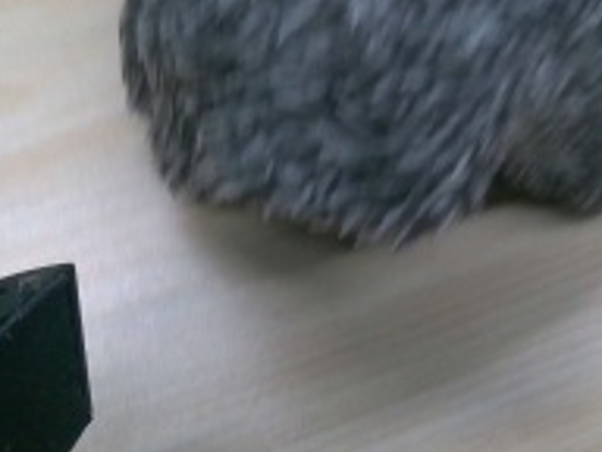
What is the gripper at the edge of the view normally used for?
Grasping and holding objects
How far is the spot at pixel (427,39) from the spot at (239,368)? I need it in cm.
6.6
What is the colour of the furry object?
Grey
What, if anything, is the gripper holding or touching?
Nothing visible
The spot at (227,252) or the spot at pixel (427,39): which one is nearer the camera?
spot at pixel (427,39)
